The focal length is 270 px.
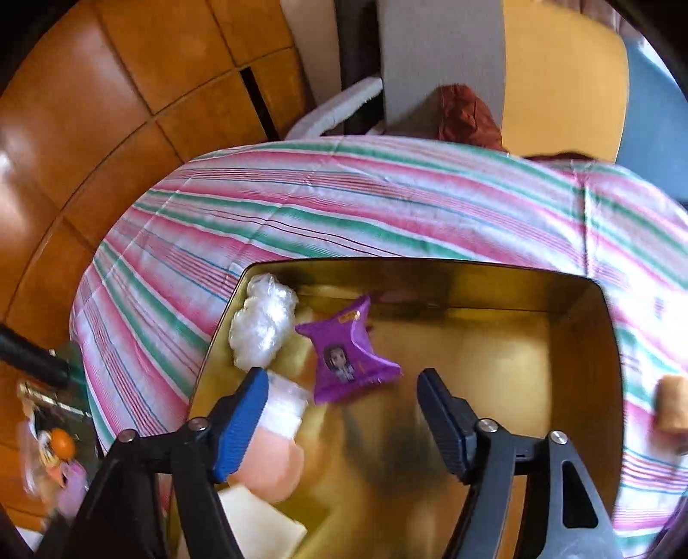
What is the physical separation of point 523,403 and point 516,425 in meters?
0.017

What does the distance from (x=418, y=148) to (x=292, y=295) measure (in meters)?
0.259

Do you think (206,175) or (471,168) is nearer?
(471,168)

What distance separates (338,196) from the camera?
0.292 metres

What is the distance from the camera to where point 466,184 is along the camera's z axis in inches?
10.06

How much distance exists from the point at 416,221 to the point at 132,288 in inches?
16.36

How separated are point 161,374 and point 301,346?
0.556 feet

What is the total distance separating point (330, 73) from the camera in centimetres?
87.5

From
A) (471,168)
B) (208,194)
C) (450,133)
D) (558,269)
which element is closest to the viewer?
(558,269)

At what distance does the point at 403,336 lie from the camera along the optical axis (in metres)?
0.192

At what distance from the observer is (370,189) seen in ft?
0.934

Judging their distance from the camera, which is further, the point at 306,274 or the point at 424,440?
the point at 306,274

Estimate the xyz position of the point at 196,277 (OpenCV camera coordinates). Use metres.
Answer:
(-0.177, -0.027, 0.286)

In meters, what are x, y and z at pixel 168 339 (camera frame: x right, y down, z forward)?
(-0.195, 0.044, 0.249)

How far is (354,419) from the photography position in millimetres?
170

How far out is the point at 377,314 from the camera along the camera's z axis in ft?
0.673

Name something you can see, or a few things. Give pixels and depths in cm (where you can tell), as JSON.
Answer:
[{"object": "cream box", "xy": [258, 524]}, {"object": "white cap", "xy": [284, 417], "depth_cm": 14.7}, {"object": "wrapped cake", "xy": [672, 402]}, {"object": "purple snack packet", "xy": [344, 354], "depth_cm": 15.4}, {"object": "white crinkled wrapper", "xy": [261, 329], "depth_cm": 17.9}, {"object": "gold tin tray", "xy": [429, 268], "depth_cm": 16.6}]

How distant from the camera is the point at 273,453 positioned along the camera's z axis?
136 mm
